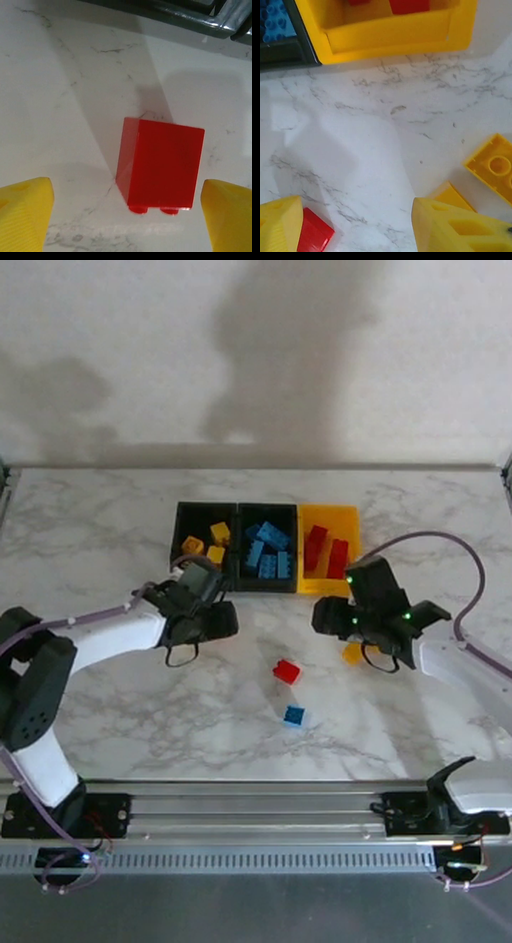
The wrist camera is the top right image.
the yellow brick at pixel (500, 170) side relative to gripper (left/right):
right
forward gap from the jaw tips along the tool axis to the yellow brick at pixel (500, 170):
0.045 meters
